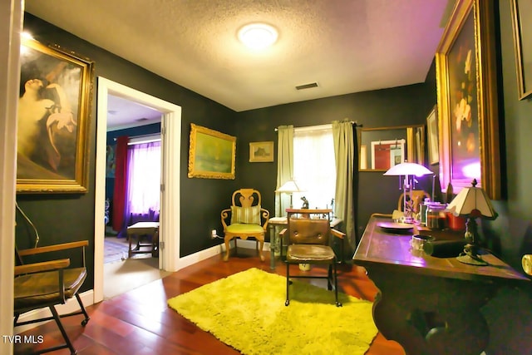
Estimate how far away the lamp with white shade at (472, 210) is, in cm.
105.6
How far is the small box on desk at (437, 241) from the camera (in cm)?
120.1
